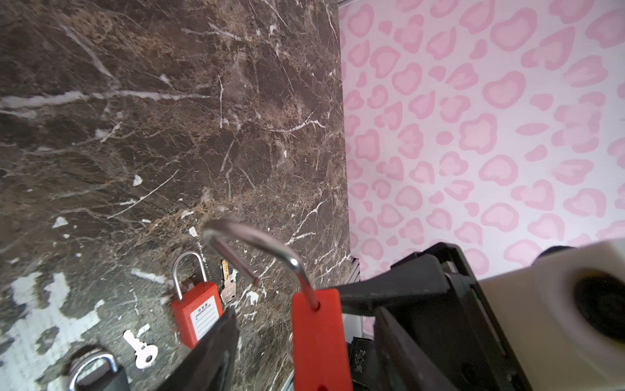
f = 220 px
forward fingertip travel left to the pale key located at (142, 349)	5.3 cm.
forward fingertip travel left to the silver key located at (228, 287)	13.1 cm.
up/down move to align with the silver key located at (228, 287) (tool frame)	Down 12.6 cm.
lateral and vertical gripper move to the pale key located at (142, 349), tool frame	Left 13.7 cm and down 10.7 cm.
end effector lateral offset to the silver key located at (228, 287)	Left 9.0 cm.
